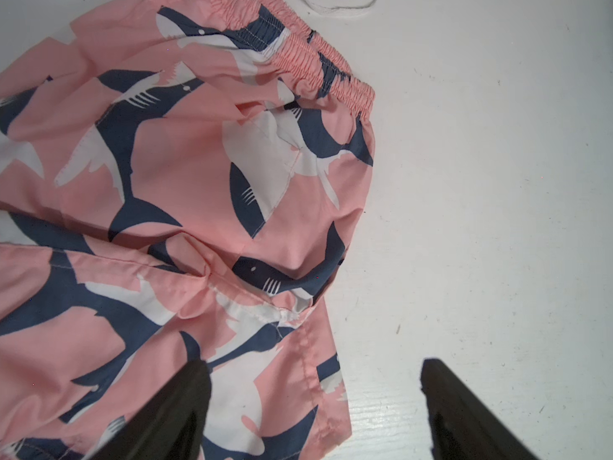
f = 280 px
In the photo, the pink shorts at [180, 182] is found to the left of the gripper.
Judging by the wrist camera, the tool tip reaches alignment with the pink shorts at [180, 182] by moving up.
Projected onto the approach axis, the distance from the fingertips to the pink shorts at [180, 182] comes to 0.104 metres.
